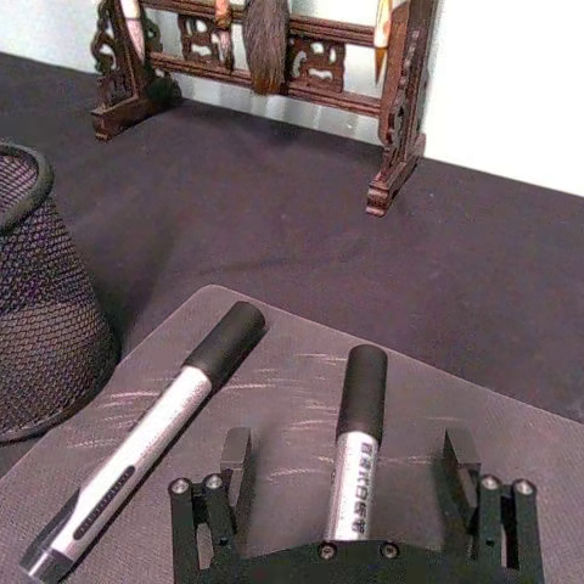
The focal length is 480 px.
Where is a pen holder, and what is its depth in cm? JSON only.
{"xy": [6, 305], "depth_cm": 16.9}
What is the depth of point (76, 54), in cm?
52.1
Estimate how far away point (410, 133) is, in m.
0.337
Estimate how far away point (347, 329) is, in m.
0.255
